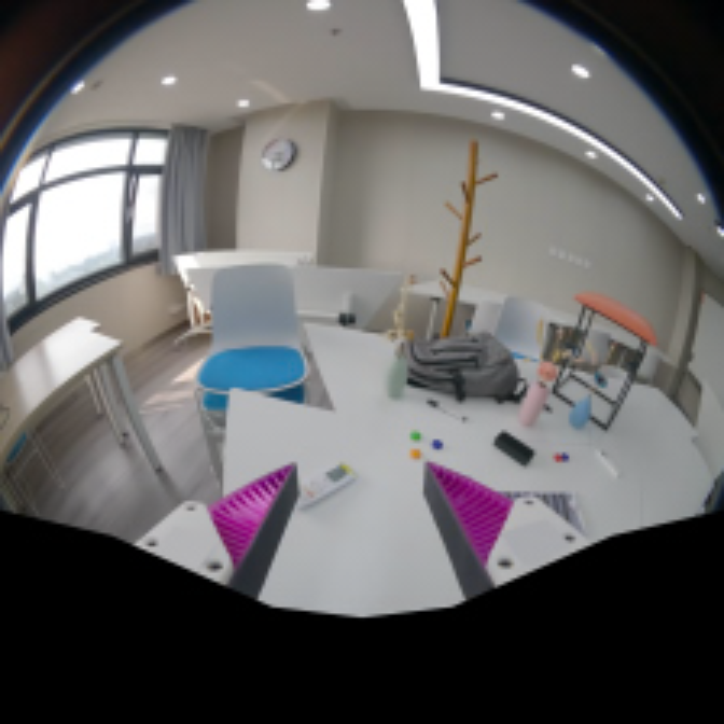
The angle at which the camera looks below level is 28 deg.
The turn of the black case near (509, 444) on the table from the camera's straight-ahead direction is 41 deg.
